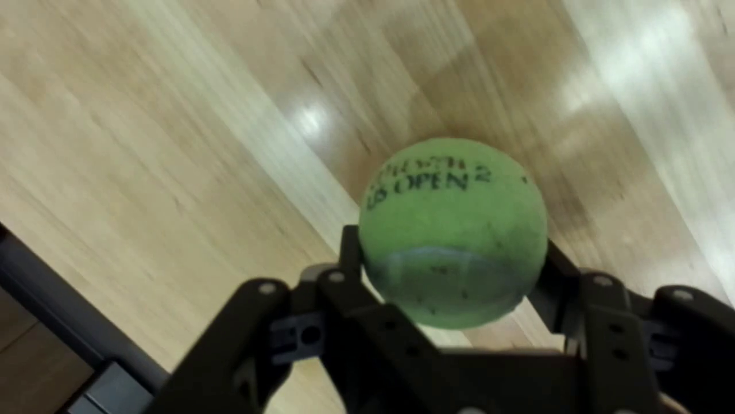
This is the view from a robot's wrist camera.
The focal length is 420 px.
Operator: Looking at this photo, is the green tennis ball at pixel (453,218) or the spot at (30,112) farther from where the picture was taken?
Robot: The spot at (30,112) is the farther one.
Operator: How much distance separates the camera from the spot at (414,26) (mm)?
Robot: The depth is 153 millimeters.
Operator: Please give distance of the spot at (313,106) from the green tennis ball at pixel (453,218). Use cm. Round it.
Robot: Around 9 centimeters, point to point.
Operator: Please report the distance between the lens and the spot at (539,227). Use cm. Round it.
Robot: Approximately 13 centimeters.
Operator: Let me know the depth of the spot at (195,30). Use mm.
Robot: 173 millimeters from the camera.
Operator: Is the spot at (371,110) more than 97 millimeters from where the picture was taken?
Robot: yes
